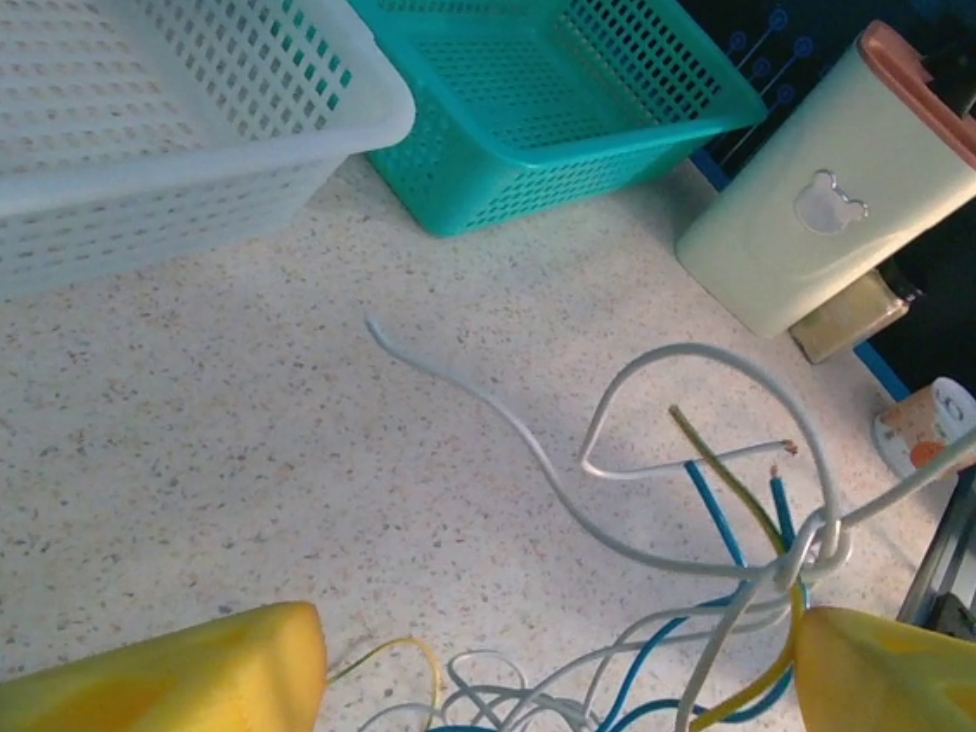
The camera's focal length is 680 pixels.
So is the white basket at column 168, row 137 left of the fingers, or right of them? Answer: left
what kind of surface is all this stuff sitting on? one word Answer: Countertop
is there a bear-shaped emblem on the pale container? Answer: Yes, there is
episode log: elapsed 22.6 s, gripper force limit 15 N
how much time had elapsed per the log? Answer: 22.6 s
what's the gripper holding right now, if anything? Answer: Nothing clearly held
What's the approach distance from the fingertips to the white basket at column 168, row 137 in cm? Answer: 31.2
